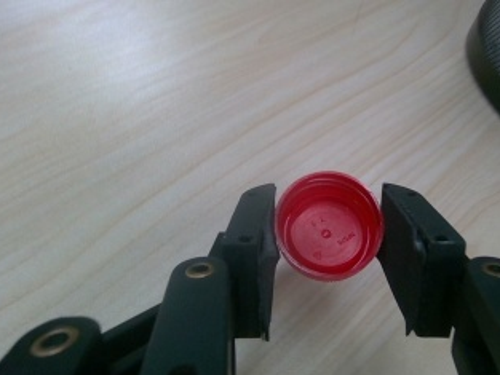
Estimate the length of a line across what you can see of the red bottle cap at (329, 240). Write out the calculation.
Actual size ~ 2.9 cm
Opposite edges: (329, 171), (329, 280)
Size in the image = 280 - 171 = 109 px
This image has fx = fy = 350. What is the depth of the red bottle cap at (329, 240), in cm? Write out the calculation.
Distance = focal length * actual size / size in the image = 350 * 2.9 / 109 = 9.3 cm
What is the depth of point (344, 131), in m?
0.18
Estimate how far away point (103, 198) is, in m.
0.14
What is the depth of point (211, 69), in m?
0.19
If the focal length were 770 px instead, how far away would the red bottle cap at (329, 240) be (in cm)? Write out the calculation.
Distance = focal length * actual size / size in the image = 770 * 2.9 / 109 = 20.5 cm
